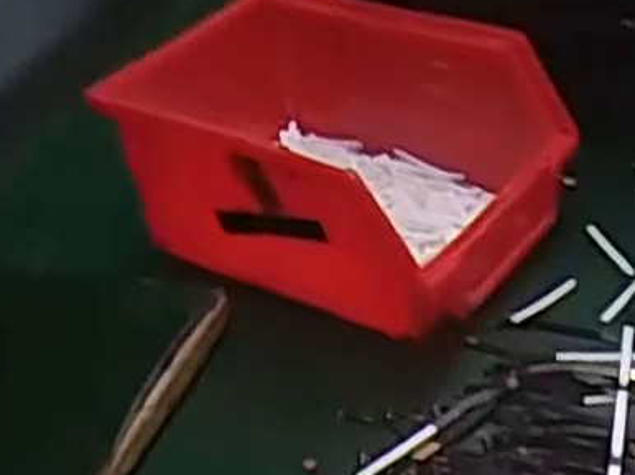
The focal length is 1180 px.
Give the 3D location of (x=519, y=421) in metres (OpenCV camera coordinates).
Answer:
(0.062, 0.057, 0.360)

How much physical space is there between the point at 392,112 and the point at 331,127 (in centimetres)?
3.5

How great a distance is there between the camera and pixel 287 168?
0.38m

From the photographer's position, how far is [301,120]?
1.647 ft

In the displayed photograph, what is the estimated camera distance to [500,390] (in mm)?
369

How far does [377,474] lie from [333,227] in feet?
0.27

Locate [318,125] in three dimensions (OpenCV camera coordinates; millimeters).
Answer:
(0, -47, 498)

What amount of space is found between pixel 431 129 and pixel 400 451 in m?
0.15

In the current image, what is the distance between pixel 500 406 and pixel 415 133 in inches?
5.51

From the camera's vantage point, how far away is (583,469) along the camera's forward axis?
0.34 meters

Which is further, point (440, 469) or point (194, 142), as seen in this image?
point (194, 142)

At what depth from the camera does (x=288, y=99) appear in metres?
0.50

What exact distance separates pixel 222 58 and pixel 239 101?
0.071 feet

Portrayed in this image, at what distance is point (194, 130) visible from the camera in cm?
39.5

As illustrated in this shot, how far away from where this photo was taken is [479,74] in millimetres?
437

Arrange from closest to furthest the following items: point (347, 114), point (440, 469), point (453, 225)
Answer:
1. point (440, 469)
2. point (453, 225)
3. point (347, 114)

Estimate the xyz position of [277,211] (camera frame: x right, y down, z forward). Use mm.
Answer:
(-14, -9, 400)

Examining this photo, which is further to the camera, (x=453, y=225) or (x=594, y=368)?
(x=453, y=225)

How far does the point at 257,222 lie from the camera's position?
415 millimetres

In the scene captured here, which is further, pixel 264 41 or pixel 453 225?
pixel 264 41

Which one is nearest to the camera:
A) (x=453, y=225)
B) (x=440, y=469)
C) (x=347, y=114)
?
(x=440, y=469)

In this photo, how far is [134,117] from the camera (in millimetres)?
412

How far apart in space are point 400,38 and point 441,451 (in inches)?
6.74
